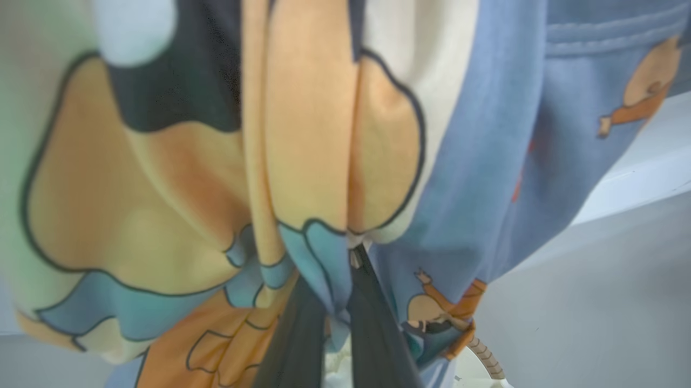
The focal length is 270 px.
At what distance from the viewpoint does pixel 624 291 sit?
496 mm

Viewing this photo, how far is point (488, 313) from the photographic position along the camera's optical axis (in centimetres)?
38.5

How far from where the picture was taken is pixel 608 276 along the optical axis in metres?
0.50

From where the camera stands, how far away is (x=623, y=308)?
471 mm

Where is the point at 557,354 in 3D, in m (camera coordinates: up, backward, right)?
(-0.258, -0.389, 0.327)

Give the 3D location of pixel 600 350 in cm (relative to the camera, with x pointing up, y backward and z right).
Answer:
(-27.2, -41.3, 42.5)

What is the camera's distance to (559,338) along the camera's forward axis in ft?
1.32

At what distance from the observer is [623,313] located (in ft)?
1.53

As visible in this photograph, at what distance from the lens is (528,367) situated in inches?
14.41

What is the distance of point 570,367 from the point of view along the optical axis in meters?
0.38

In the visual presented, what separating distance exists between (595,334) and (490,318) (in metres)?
0.22

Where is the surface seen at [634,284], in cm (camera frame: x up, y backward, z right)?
(-20.2, -51.1, 59.5)

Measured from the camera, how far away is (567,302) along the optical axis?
442 mm
